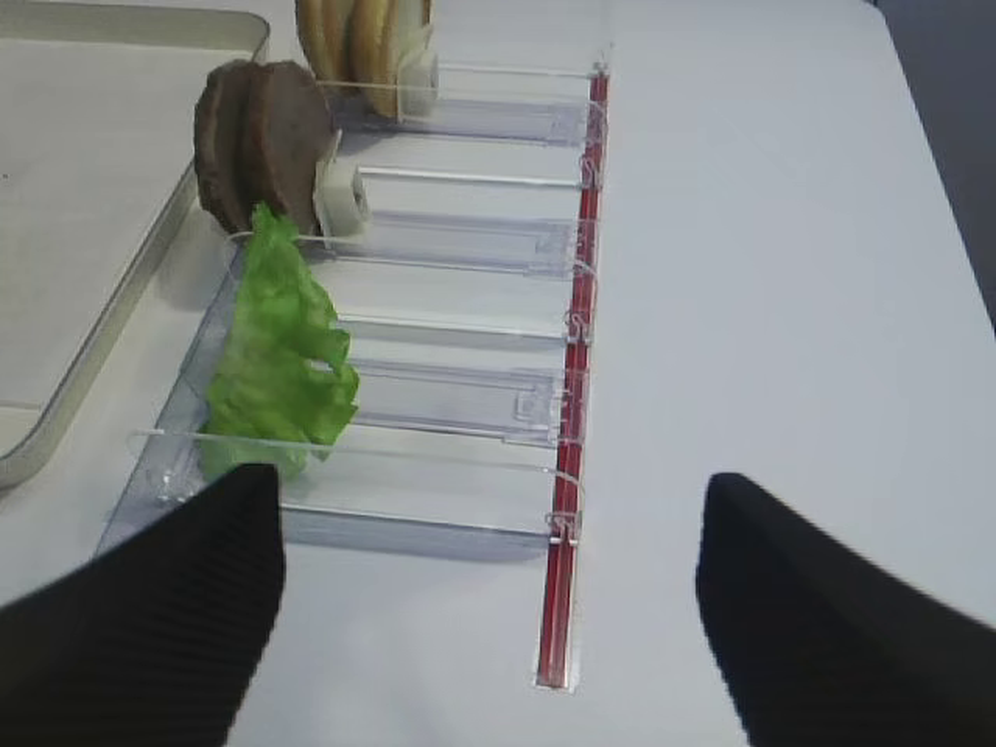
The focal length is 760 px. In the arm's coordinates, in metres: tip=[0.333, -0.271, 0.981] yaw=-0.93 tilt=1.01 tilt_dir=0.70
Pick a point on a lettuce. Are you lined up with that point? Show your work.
Lettuce: at (285, 385)
Where the gripper would land, going straight down: (542, 726)
Error right in the picture ≈ -0.095 m
Error up in the picture ≈ 0.112 m
Picture right, in the arm's axes = (cos(yaw), sin(yaw)) = (cos(-0.93), sin(-0.93)) = (0.598, -0.802)
Picture up, in the arm's axes = (-sin(yaw), cos(yaw)) = (0.802, 0.598)
Move = error right × picture right + error up × picture up = -0.095 × (0.598, -0.802) + 0.112 × (0.802, 0.598) = (0.033, 0.143) m
Target = tip + move = (0.333, -0.271) + (0.033, 0.143) = (0.366, -0.128) m
Distance to move = √(0.033² + 0.143²) = 0.147 m
Lined up (within 0.02 m)? 0.147 ≥ 0.02, so no
